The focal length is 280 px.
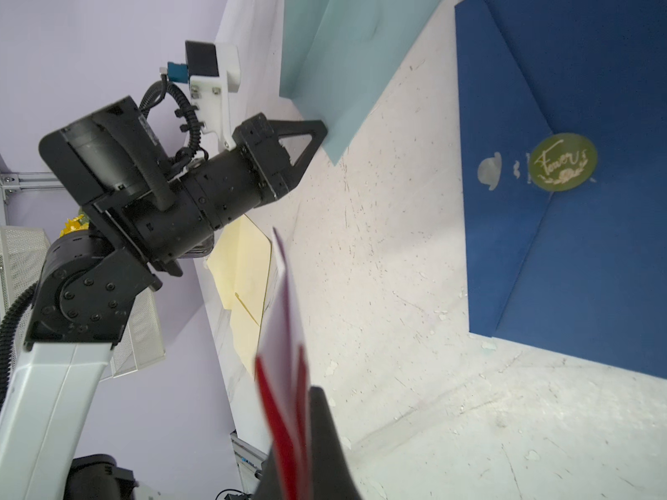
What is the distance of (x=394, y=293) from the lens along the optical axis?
0.926 feet

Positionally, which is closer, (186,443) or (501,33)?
(501,33)

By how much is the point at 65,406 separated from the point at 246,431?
551 mm

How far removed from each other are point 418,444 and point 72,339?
31.7 centimetres

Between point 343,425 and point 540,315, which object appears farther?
point 343,425

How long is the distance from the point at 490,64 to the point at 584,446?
9.19 inches

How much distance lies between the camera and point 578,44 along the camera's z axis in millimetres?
164

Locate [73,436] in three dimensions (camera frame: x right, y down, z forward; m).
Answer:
(-0.215, 0.144, 0.211)

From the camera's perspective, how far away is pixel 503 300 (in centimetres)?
21.2

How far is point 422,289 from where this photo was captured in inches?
10.22

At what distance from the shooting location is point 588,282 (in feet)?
0.586

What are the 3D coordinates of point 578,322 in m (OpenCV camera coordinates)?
(0.145, 0.040, 0.186)

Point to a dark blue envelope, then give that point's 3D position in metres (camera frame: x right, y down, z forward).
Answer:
(600,238), at (0.145, -0.006, 0.172)

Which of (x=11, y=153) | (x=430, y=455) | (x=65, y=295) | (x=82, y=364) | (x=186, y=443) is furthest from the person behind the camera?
(x=186, y=443)

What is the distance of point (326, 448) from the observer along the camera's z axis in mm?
69

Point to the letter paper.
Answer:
(283, 311)

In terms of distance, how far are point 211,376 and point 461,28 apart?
86.3 centimetres

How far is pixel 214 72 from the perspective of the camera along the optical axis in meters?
0.232

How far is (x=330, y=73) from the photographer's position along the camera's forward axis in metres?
0.293
